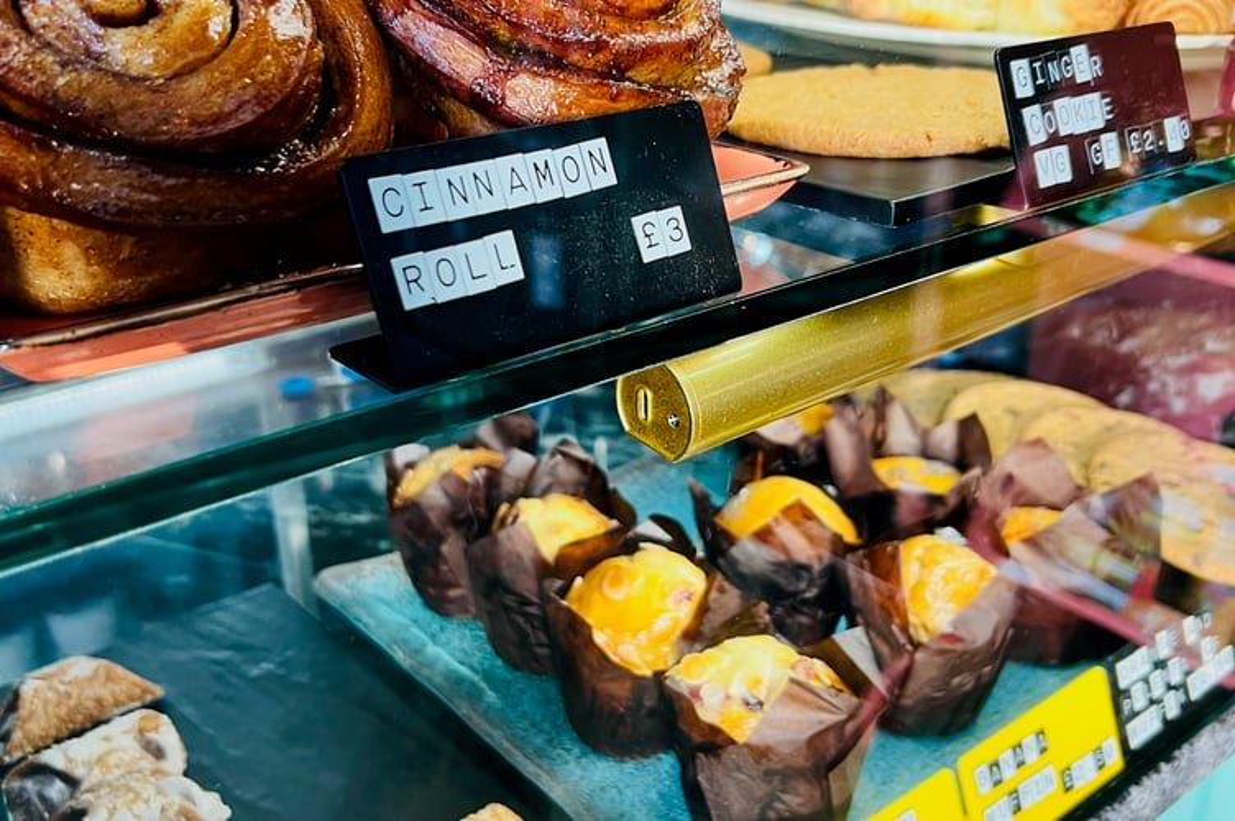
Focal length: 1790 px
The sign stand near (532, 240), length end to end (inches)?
4.1 inches
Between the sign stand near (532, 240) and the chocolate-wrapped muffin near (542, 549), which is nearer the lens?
The sign stand
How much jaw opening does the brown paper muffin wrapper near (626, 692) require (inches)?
2.9 inches
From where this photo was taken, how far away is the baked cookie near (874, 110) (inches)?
26.7 inches
